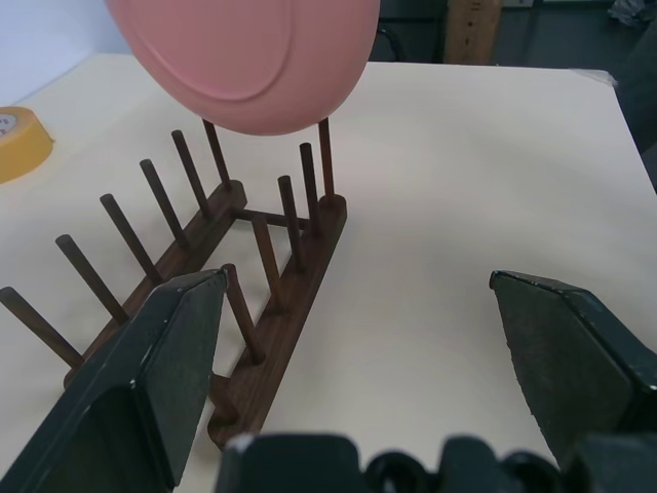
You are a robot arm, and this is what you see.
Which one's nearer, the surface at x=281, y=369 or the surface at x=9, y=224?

surface at x=281, y=369

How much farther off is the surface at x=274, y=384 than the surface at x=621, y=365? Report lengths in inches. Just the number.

6.4

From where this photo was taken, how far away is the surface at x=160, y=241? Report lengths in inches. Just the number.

13.0

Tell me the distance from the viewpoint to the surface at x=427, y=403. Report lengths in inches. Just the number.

8.7

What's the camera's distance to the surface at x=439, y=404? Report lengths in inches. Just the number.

8.6

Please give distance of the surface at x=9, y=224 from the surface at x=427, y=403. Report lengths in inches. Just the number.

15.1

